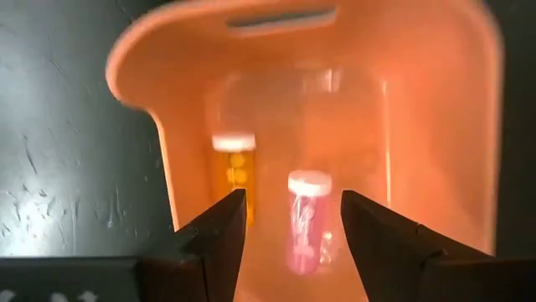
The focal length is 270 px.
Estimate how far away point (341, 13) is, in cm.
11.7
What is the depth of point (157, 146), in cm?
19.9
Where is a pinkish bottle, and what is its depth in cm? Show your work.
Position in the image: (307, 220)
Edge pixels: (309, 170), (309, 273)
Size in the image = 273 - 170 = 103 px
True size ≈ 7.4 cm
Depth = focal length × true size / size in the image = 270 × 7.4 / 103 = 19.4 cm
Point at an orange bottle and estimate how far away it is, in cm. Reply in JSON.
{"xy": [233, 171], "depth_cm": 18.0}
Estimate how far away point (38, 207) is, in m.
0.220
